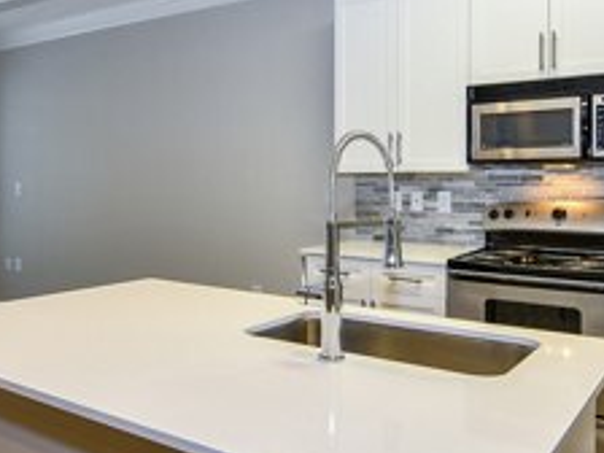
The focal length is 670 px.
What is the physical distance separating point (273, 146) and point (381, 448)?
138 inches

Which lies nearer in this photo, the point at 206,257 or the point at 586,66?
the point at 586,66

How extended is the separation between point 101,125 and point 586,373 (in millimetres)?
4756

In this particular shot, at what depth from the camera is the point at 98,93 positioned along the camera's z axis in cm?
551

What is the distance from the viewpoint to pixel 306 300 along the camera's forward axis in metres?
2.15

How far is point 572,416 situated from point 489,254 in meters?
2.18

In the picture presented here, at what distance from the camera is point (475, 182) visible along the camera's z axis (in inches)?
146

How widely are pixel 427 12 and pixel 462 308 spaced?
4.98 ft

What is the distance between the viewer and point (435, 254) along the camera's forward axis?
11.5ft

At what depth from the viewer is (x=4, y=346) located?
1699 mm

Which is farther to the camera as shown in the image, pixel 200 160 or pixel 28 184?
pixel 28 184

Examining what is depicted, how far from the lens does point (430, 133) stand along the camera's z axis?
11.6 feet

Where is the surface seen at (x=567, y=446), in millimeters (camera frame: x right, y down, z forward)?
(485, 401, 1289)

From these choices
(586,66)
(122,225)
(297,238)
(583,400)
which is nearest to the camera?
(583,400)

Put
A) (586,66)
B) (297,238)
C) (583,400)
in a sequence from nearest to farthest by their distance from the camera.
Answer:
(583,400)
(586,66)
(297,238)

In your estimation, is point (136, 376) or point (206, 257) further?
point (206, 257)

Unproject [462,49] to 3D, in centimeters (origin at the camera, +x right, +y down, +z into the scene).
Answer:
(79, -89, 337)

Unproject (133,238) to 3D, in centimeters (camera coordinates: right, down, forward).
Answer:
(-137, 8, 533)

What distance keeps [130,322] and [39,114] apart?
4574 mm

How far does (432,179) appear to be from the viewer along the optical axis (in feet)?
12.7

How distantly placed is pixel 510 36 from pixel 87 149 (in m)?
3.71

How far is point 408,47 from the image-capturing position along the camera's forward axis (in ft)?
11.6

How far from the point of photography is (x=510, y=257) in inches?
129
